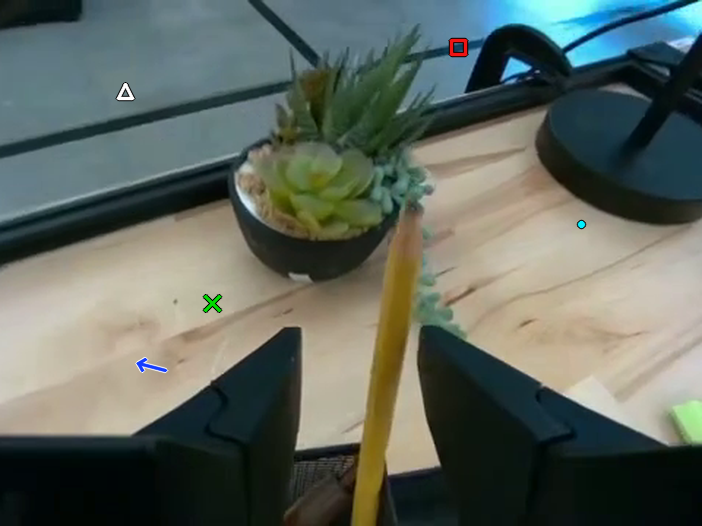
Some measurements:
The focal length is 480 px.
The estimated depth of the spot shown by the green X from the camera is 28.1 cm.
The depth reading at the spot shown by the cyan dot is 37.5 cm.
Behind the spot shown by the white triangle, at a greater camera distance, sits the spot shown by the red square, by 64.2 cm.
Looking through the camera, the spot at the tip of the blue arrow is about 25.0 cm away.
